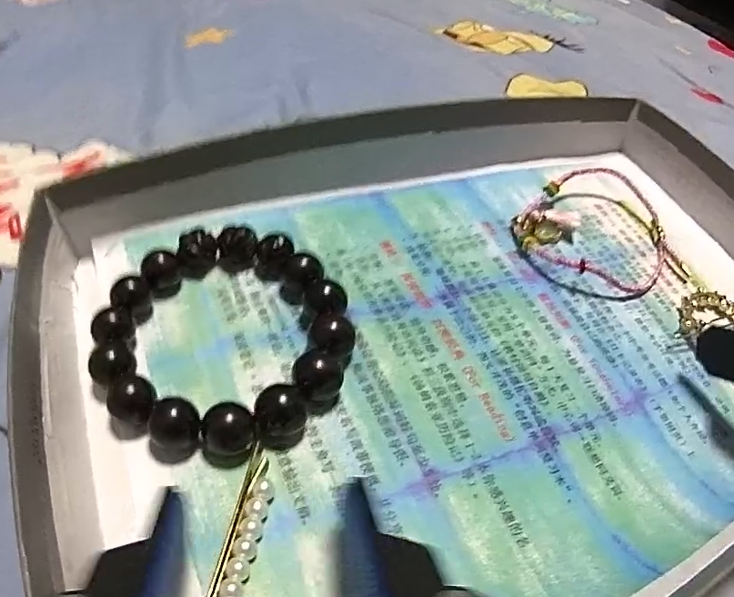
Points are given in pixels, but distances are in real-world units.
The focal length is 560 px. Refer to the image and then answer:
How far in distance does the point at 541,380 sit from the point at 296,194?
0.385 feet

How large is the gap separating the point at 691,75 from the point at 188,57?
19.99 inches

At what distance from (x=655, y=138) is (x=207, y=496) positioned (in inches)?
10.83

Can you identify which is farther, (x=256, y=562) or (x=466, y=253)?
(x=466, y=253)

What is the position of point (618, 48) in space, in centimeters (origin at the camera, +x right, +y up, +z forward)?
(27.6, 26.7, 51.3)

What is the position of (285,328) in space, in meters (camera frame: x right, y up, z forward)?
(-0.026, -0.010, 0.175)

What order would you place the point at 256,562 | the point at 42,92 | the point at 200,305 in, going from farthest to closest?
the point at 42,92 > the point at 200,305 > the point at 256,562

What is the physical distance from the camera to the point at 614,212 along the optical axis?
0.805ft

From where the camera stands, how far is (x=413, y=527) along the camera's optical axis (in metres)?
0.131

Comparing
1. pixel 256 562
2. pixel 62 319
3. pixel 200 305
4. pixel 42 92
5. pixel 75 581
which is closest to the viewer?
pixel 75 581

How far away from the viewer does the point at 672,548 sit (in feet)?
0.424

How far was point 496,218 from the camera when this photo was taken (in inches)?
9.02

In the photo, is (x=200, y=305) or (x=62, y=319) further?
(x=200, y=305)

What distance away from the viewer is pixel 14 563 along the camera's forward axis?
0.106 meters

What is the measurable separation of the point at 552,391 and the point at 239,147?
0.454 feet

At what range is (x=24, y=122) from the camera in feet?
0.903

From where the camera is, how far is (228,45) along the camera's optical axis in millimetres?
384

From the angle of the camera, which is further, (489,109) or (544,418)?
(489,109)

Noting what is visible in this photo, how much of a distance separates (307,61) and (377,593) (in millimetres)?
350

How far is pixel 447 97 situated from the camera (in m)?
0.326

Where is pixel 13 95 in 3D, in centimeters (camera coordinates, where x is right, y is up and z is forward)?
(-23.0, 14.7, 30.7)

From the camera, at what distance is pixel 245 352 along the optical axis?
16.6 cm

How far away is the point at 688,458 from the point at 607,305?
2.63 inches
